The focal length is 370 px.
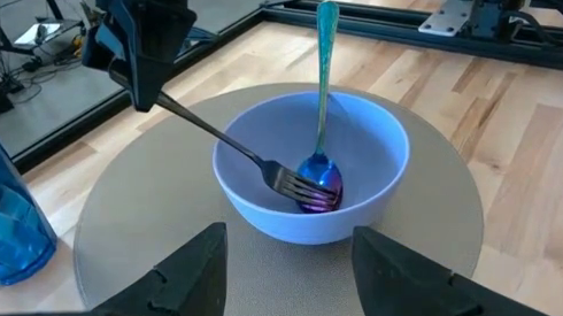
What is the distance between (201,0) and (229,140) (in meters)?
3.481

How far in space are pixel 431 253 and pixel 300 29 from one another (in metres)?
0.461

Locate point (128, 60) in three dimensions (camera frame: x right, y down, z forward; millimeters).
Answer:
(-115, -73, 275)

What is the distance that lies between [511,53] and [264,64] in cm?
32.3

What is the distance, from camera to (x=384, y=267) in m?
0.084

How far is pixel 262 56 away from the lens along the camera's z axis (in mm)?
580

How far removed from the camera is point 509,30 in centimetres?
50.1

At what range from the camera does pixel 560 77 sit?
1.493ft

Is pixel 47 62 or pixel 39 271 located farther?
pixel 47 62

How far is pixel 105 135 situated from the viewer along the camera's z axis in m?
0.467

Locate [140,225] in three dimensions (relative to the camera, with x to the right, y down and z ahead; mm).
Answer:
(-134, 65, 344)

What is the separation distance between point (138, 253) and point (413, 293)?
29.6 cm

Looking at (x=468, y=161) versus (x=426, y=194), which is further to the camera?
(x=468, y=161)

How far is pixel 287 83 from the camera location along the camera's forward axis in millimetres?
511

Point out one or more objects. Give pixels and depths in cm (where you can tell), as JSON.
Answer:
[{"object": "iridescent fork", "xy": [282, 178], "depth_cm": 30.2}, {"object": "iridescent spoon", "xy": [323, 92]}]

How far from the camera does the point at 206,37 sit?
1.985ft

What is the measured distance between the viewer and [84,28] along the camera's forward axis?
2967 millimetres

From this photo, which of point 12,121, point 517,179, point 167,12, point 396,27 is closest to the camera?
point 167,12
